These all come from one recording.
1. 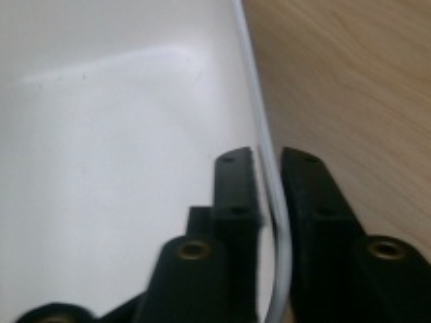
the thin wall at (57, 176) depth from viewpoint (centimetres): 25.4
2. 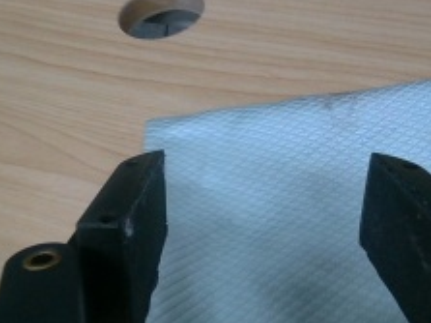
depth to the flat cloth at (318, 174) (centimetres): 15.2
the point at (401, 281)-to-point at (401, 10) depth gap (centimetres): 13.1
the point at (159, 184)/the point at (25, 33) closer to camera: point at (159, 184)
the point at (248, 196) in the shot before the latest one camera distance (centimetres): 8.4
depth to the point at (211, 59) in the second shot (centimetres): 21.1
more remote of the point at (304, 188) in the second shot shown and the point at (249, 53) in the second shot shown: point at (249, 53) in the second shot shown
